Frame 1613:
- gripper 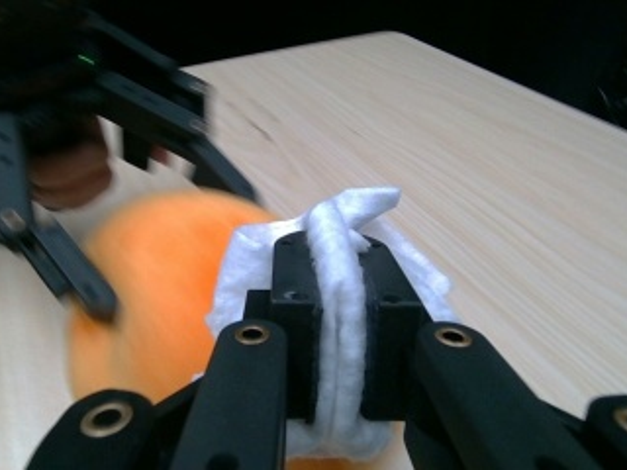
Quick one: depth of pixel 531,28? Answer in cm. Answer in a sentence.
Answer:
The distance from the camera to pixel 531,28 is 147.9 cm.
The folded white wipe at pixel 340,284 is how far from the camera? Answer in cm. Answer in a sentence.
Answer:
The distance from the camera to the folded white wipe at pixel 340,284 is 8.1 cm.
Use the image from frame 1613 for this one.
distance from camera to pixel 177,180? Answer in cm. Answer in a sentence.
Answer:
The camera sees pixel 177,180 at a depth of 34.2 cm.
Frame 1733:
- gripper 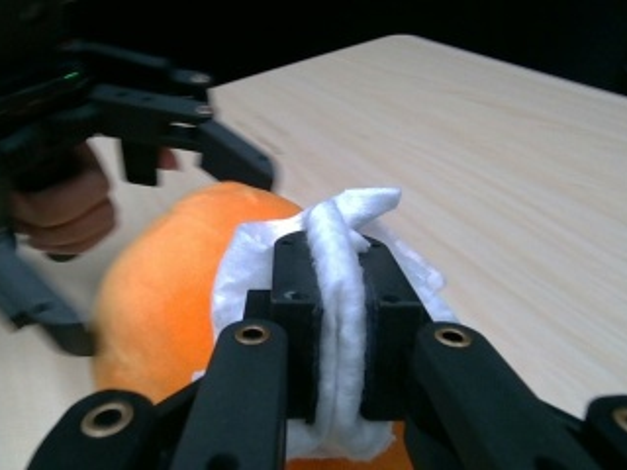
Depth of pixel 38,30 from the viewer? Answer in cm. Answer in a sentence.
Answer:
From the viewpoint of this photo, pixel 38,30 is 15.4 cm away.
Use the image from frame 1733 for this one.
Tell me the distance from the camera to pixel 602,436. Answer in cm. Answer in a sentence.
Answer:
From the lens, pixel 602,436 is about 5.5 cm away.
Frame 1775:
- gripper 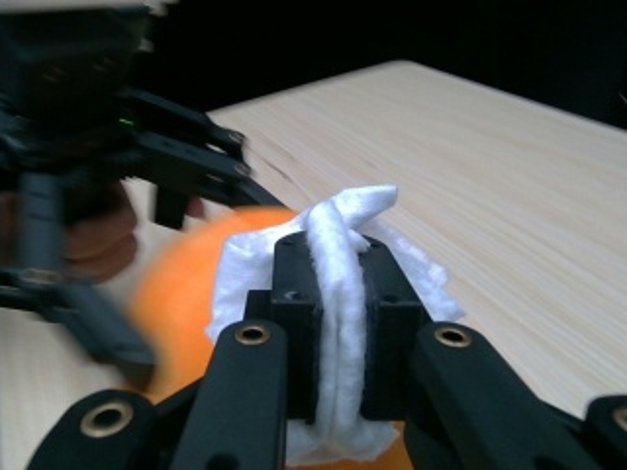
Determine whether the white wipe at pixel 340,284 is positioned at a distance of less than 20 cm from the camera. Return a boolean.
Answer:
True
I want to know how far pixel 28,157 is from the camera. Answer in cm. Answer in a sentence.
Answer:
The scene depth at pixel 28,157 is 14.9 cm.
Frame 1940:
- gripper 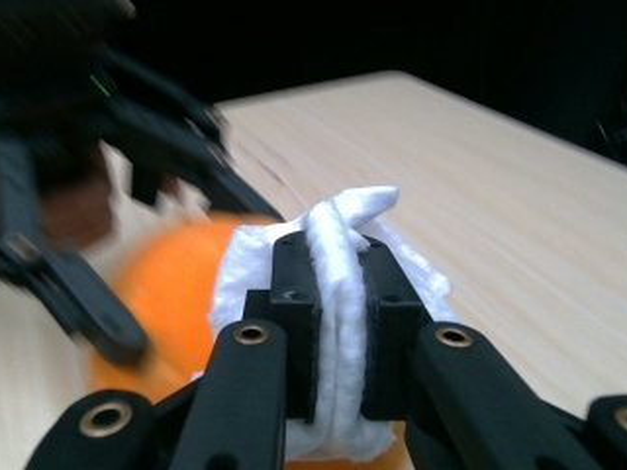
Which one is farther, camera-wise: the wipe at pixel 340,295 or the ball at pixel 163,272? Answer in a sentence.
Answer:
Comparing the wipe at pixel 340,295 with the ball at pixel 163,272, the object at greater depth is the ball.
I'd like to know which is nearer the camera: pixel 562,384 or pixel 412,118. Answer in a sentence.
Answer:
Between pixel 562,384 and pixel 412,118, the one more in the foreground is pixel 562,384.
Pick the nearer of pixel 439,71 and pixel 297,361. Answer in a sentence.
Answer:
Between pixel 439,71 and pixel 297,361, the one that comes first in depth is pixel 297,361.
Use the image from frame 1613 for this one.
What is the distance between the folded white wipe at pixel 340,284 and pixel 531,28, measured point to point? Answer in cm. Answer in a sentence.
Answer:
The estimated distance from pixel 531,28 to the folded white wipe at pixel 340,284 is 172.8 cm.
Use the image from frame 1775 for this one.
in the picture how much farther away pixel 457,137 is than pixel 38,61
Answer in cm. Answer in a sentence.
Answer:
Behind pixel 38,61, at a greater camera distance, sits pixel 457,137, by 33.3 cm.
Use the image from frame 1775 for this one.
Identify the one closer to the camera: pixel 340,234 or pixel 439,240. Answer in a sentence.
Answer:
In the comparison between pixel 340,234 and pixel 439,240, the closer to the camera is pixel 340,234.
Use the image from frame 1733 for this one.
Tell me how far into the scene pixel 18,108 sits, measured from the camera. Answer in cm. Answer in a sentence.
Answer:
Along the camera's viewing axis, pixel 18,108 is 14.9 cm out.
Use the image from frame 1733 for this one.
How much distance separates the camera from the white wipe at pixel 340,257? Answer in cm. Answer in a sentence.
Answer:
The depth of the white wipe at pixel 340,257 is 8.4 cm.
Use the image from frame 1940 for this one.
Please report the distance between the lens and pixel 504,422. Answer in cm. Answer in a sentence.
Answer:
Relative to the camera, pixel 504,422 sits at a depth of 5.3 cm.
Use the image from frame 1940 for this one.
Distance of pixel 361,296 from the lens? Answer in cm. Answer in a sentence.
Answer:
The photo places pixel 361,296 at a depth of 8.1 cm.
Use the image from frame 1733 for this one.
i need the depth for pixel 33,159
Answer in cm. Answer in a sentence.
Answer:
Relative to the camera, pixel 33,159 sits at a depth of 16.1 cm.
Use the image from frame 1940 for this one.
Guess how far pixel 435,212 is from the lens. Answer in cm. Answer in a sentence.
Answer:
Pixel 435,212 lies at roughly 38.8 cm from the camera.
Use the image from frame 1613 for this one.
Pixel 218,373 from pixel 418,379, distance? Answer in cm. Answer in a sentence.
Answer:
The estimated distance from pixel 418,379 to pixel 218,373 is 3.2 cm.
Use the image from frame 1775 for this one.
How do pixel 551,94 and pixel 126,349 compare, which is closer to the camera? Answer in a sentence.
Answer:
Measured from the camera, the closer of pixel 551,94 and pixel 126,349 is pixel 126,349.
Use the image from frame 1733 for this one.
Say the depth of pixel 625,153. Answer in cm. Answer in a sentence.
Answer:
The camera's distance to pixel 625,153 comes out to 37.8 cm.
